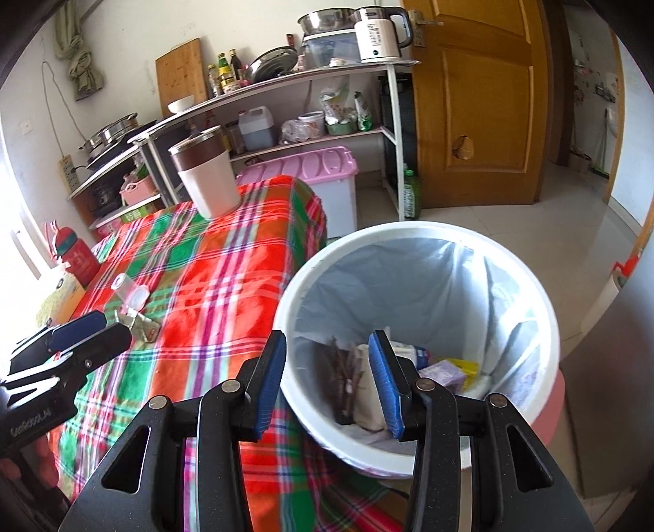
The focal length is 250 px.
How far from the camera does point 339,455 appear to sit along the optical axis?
0.12 meters

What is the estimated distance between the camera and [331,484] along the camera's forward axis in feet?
0.57

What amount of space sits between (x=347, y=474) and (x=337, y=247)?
0.23 meters

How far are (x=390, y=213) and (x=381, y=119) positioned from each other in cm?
48.5

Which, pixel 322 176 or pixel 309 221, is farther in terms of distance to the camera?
pixel 322 176

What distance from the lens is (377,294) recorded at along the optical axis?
29.2cm

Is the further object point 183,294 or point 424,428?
point 183,294

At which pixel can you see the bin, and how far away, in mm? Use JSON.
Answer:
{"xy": [412, 233], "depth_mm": 262}

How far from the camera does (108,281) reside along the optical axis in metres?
0.32

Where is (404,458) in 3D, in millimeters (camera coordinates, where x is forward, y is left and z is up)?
(109, -45, -103)

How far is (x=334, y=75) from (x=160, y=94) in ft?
3.25

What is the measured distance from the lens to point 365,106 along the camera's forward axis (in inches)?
38.18

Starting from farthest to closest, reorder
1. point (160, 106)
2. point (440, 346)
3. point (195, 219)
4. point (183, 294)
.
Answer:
point (160, 106)
point (195, 219)
point (440, 346)
point (183, 294)

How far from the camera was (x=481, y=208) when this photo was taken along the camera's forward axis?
1.10 metres

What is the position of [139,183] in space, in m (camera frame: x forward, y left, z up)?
(0.851, 0.833, 0.413)

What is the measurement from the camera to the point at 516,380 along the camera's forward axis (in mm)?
159

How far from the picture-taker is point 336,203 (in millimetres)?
947

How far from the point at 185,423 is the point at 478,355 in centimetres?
29.3
